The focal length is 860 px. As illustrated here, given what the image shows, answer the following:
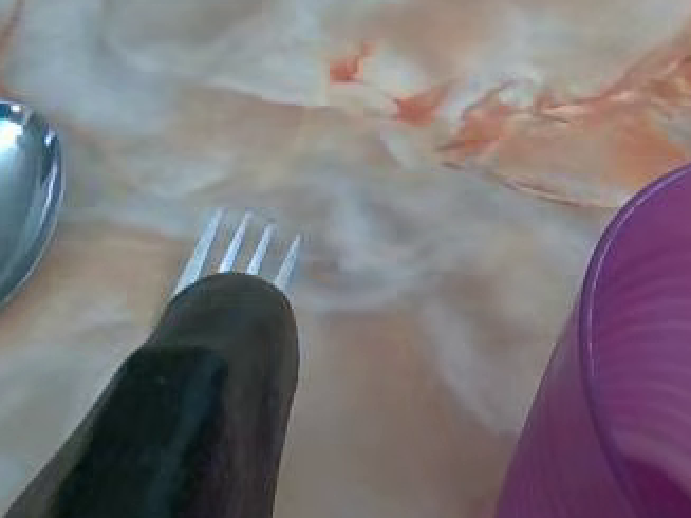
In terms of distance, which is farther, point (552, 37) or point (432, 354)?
point (552, 37)

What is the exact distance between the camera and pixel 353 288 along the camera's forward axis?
7.81 inches

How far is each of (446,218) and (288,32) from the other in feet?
0.252

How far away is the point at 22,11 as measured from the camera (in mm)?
242

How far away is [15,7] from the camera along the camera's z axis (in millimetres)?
242

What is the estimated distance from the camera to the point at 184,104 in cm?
22.7

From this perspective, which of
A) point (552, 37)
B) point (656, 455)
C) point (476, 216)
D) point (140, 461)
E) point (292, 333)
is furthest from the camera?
point (552, 37)

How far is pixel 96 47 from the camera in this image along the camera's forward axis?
0.236 meters

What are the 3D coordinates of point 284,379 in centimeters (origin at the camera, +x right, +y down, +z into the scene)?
(-0.7, 1.3, 9.2)

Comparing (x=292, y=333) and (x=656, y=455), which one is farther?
(x=656, y=455)

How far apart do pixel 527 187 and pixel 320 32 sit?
0.251ft

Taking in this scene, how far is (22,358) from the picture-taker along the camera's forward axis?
0.180 meters

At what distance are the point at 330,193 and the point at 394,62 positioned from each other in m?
0.053

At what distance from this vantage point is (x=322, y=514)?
166mm

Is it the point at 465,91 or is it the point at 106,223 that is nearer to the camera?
the point at 106,223

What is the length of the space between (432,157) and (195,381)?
16.4 centimetres

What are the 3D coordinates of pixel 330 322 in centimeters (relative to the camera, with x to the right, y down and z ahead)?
(-0.3, 1.5, 19.2)

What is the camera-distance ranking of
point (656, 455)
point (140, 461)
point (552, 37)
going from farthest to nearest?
point (552, 37) → point (656, 455) → point (140, 461)

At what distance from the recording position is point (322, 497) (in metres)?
0.168

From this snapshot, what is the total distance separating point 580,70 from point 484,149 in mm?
48

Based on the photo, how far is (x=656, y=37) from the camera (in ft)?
0.874

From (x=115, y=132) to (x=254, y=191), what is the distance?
0.128ft

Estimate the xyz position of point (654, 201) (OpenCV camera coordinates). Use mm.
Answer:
(41, -7, 111)
